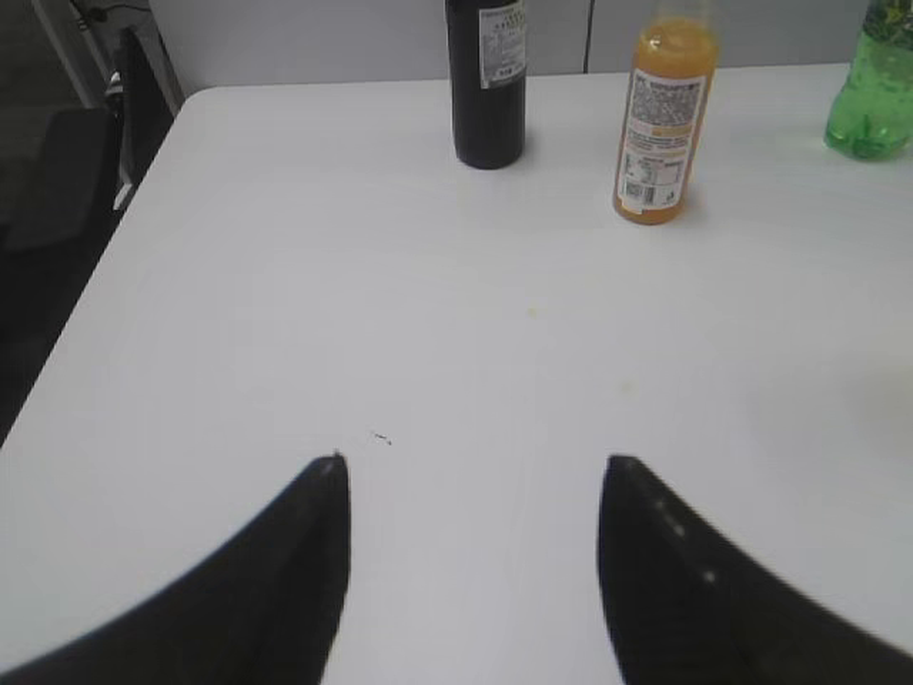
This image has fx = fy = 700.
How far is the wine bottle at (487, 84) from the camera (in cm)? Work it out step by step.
Physical size ≈ 5.5 cm
Edges: (451, 84), (524, 84)
Apparent size = 524 - 451 = 73 px
Depth = focal length * physical size / apparent size = 700 * 5.5 / 73 = 52.7 cm
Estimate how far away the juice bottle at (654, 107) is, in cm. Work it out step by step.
Physical size ≈ 4.8 cm
Edges: (628, 101), (702, 118)
Apparent size = sqrt((702 - 628)^2 + (118 - 101)^2) = 76 px
Depth = focal length * physical size / apparent size = 700 * 4.8 / 76 = 44.2 cm
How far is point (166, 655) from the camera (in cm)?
6.5
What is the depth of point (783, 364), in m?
0.426
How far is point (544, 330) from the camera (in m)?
0.454
